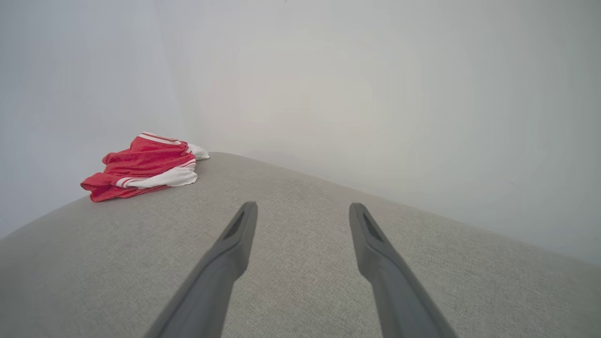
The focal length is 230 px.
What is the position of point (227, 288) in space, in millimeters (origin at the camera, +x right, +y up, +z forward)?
(-24, -40, 77)

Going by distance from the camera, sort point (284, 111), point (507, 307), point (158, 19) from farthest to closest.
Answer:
point (158, 19) → point (284, 111) → point (507, 307)

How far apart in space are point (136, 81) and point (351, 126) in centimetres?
82.2

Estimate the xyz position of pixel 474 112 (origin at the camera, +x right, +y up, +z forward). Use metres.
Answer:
(0.318, 0.102, 0.418)

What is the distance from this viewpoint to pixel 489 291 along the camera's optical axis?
0.780 feet

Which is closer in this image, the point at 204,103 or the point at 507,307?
the point at 507,307

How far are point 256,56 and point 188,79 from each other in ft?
1.23

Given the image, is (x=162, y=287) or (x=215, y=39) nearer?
(x=162, y=287)

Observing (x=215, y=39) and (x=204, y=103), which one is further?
(x=204, y=103)

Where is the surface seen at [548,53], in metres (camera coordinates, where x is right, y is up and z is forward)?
(0.384, 0.177, 0.338)

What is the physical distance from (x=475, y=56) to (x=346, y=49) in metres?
0.23

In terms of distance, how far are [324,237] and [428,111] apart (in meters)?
0.33

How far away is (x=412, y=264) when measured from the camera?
0.891 feet

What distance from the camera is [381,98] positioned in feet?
1.62

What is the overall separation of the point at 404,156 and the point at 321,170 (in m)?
0.22

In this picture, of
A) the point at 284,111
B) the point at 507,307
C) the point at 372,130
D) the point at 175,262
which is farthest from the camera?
the point at 284,111

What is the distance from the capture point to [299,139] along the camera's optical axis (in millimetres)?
662

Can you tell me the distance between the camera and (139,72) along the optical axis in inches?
33.47

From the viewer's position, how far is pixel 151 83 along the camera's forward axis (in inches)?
35.15

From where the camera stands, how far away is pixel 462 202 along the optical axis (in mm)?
485

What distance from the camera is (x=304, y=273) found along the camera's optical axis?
264 millimetres

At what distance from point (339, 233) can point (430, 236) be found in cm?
12.5

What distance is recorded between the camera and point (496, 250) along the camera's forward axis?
299mm
